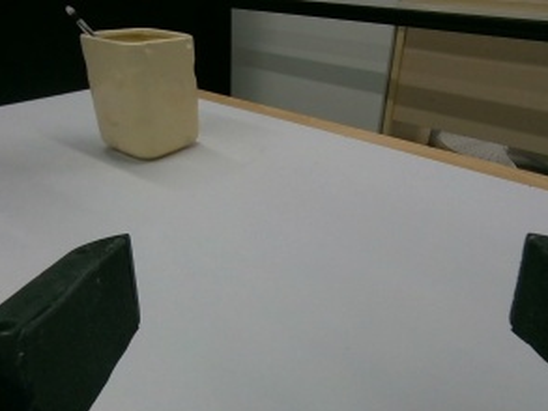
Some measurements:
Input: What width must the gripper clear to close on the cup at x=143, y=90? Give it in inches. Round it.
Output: 4
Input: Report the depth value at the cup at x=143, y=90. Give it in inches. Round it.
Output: 14
